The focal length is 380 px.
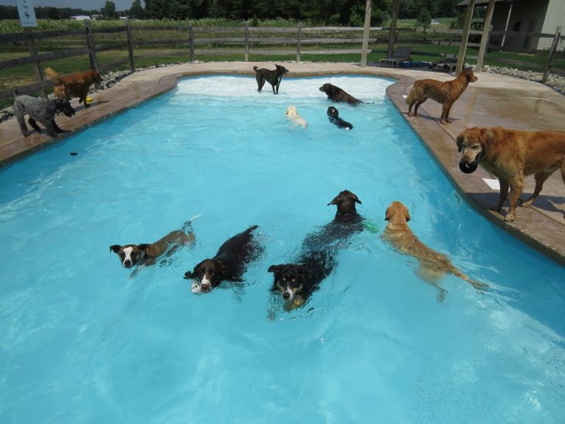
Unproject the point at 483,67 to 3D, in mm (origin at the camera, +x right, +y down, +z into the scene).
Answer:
(9881, -7099, 18438)

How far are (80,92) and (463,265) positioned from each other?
10360 millimetres

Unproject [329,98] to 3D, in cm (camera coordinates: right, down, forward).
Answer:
(162, -388, 1281)

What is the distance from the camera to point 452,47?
28.8 metres

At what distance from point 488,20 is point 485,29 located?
34 cm

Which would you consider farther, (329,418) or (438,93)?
(438,93)

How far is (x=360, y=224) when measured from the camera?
554 centimetres

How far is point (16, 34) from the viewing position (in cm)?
948

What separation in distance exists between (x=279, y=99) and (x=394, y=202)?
9.26m

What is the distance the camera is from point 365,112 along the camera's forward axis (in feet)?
39.3

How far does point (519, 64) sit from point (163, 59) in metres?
19.3

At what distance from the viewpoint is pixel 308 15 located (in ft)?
176

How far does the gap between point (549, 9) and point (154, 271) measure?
34190mm

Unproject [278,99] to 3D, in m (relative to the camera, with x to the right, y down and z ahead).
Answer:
(-0.15, -4.10, 13.62)

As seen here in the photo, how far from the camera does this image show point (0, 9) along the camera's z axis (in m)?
68.2

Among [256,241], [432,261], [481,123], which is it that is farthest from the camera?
[481,123]

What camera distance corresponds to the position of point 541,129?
27.7ft

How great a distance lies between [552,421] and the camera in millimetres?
3197

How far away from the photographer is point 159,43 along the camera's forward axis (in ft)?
64.0

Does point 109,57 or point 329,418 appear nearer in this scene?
point 329,418

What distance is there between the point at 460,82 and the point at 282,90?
24.2ft

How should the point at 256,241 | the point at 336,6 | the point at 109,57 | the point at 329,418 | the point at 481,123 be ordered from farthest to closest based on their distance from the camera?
the point at 336,6
the point at 109,57
the point at 481,123
the point at 256,241
the point at 329,418

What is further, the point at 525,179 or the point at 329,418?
the point at 525,179
